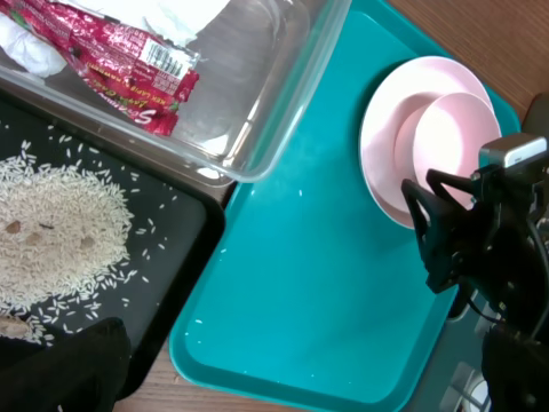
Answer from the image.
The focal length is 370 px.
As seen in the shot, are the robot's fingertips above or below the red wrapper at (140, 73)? below
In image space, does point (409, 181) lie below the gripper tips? no
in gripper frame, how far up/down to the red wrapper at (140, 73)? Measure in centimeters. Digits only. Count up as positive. 4.0
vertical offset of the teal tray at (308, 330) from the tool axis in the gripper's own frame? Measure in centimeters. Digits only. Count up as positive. -22.3
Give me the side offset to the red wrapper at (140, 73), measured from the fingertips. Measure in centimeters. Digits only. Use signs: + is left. 12.6
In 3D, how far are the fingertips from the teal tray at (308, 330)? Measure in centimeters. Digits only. 32.0
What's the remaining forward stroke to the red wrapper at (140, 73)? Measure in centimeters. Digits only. 22.0
